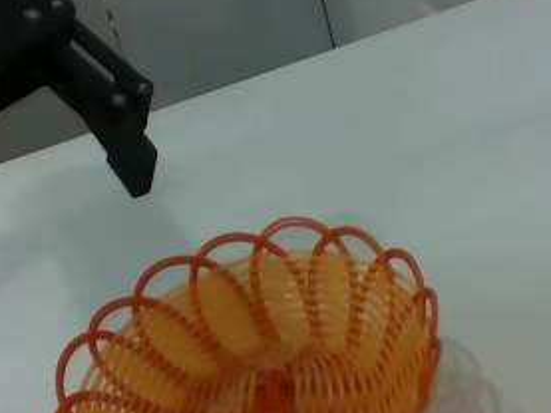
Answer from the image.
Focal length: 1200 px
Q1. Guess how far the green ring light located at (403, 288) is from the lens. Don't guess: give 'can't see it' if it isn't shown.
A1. can't see it

Q2. Locate the basket with one point. Don't guess: give 'can't see it' if it isn't shown.
A2. (251, 412)

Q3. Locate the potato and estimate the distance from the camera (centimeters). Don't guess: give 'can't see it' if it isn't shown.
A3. can't see it

